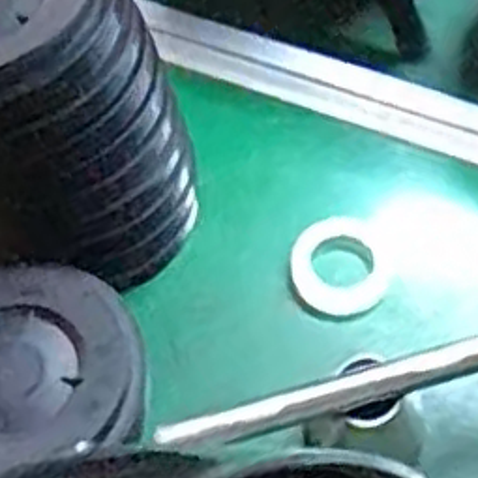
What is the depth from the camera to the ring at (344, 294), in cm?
60.8
